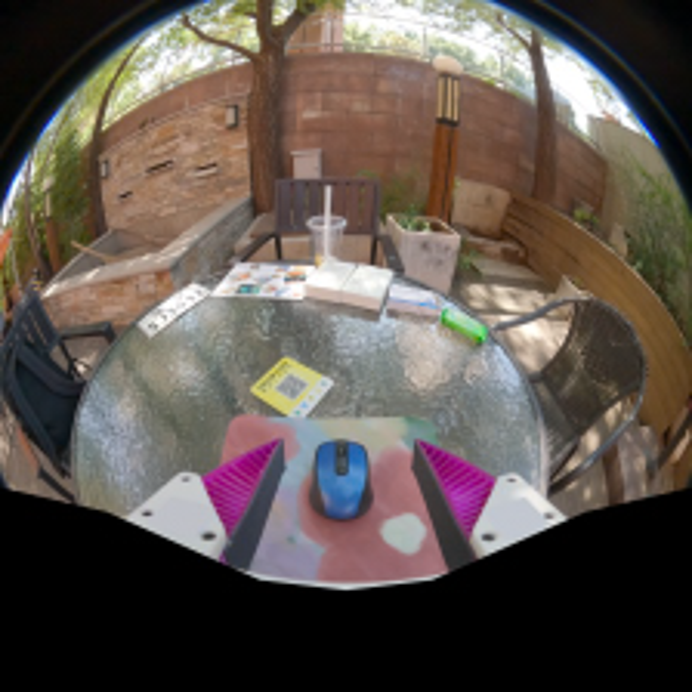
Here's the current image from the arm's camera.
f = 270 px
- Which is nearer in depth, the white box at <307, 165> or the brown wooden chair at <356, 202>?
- the brown wooden chair
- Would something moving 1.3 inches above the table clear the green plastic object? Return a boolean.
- true
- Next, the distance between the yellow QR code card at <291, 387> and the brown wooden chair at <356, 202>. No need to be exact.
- about 41 inches
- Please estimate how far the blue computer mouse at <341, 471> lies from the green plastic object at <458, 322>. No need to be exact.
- about 13 inches
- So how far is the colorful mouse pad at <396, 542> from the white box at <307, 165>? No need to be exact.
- about 130 inches
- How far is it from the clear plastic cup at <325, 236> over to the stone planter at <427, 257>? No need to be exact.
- about 51 inches
